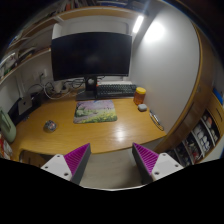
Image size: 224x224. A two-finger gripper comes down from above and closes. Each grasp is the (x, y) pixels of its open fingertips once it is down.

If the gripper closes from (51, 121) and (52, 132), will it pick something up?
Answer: Yes

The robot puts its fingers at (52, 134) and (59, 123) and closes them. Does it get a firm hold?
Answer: No

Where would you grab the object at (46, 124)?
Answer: [[46, 130], [54, 121]]

